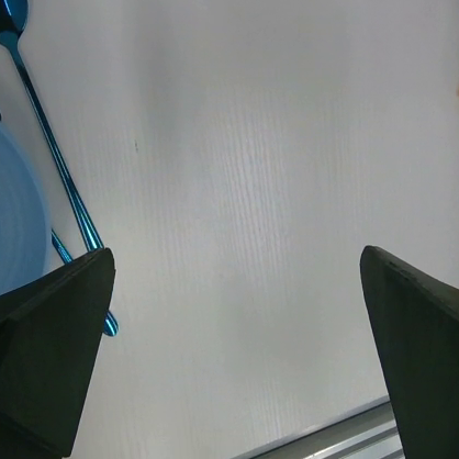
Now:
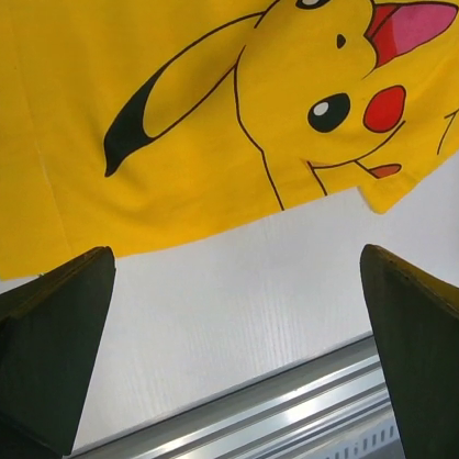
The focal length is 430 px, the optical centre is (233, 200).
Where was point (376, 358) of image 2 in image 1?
[386, 426]
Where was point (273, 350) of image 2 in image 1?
[293, 413]
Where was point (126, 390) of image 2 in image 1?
[163, 446]
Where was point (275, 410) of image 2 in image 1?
out of view
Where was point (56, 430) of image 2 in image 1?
on the gripper
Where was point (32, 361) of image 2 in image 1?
on the gripper
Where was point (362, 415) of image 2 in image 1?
out of view
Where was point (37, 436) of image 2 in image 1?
on the gripper
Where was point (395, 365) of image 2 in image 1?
on the gripper
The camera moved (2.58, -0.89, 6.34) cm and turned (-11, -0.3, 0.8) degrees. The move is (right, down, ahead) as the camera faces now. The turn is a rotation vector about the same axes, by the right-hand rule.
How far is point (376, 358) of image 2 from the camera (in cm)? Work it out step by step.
Same point in image 1: (386, 426)
Lens distortion: small
With the camera's turn undone = (386, 426) rotated by (11, 0.3, -0.8) degrees = (379, 328)
Disparity in y = 328 - 358 = -30 px
Pixels from centre = 328 - 200 = 128 px
Depth = (focal length * move down - pixels from centre * move ahead) / disparity = (430 * (-0.89) - 128 * 6.34) / (-30) = (-382.7 - 811.52) / (-30) = -1194.22 / (-30) = 39.8 cm
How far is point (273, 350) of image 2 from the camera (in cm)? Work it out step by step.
Same point in image 1: (293, 413)
Lens distortion: small
With the camera's turn undone = (293, 413) rotated by (11, 0.3, -0.8) degrees = (293, 317)
Disparity in y = 317 - 350 = -33 px
Pixels from centre = 317 - 200 = 117 px
Depth = (focal length * move down - pixels from centre * move ahead) / disparity = (430 * (-0.89) - 117 * 6.34) / (-33) = (-382.7 - 741.78) / (-33) = -1124.48 / (-33) = 34.1 cm
